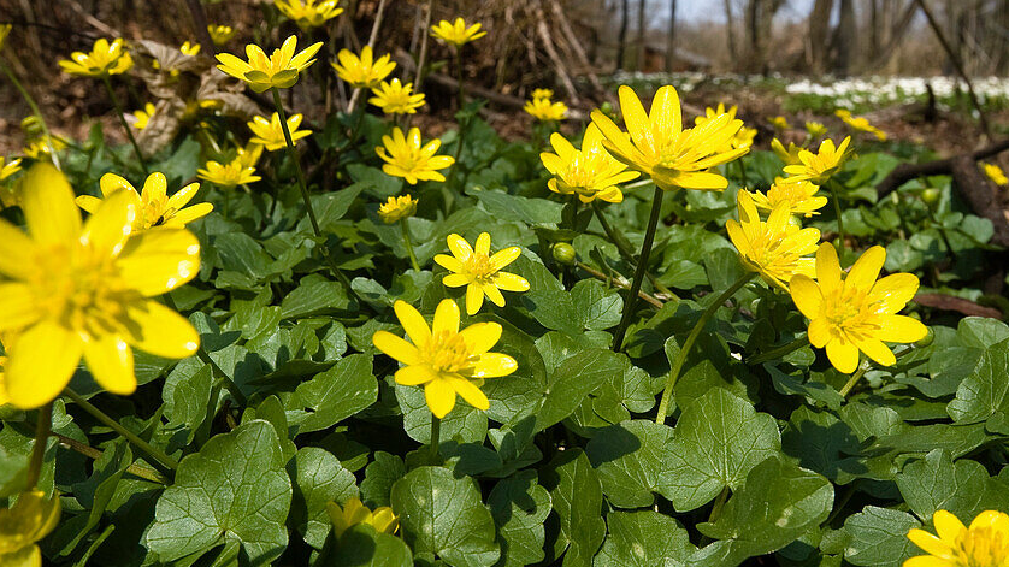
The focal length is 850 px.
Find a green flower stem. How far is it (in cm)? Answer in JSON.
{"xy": [638, 271], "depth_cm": 19.1}
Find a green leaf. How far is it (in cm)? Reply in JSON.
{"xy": [226, 500], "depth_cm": 16.0}
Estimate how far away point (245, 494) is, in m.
0.159
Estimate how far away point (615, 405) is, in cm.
18.8
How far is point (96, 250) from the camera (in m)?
0.120
